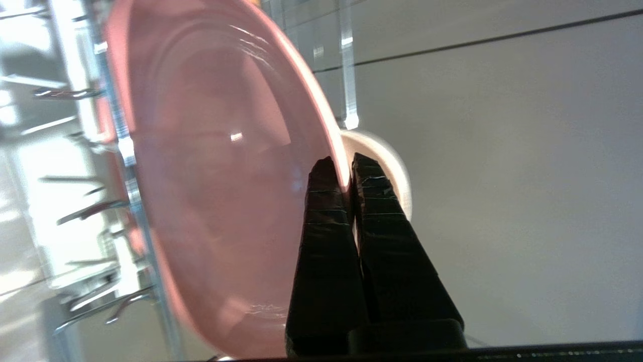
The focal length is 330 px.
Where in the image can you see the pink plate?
(215, 166)

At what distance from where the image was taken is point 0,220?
1.593ft

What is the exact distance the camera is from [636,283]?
24.8cm
